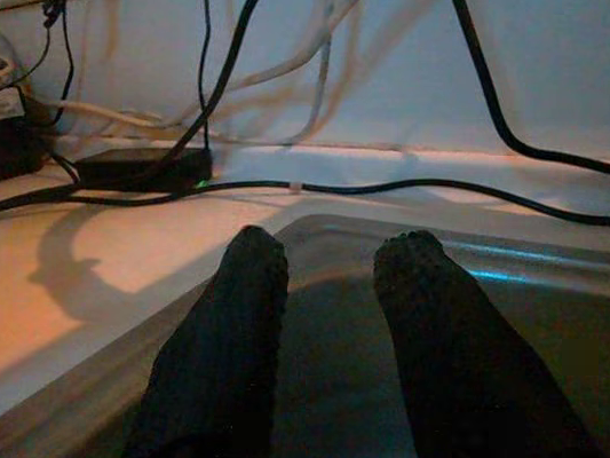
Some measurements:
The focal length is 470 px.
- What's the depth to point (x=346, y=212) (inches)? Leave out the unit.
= 13.3
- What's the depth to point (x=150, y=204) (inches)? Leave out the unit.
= 15.8
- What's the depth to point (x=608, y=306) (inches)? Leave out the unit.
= 9.4
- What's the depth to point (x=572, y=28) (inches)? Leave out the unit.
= 10.8
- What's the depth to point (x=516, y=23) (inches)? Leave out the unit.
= 11.4
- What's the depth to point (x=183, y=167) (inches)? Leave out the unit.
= 17.4
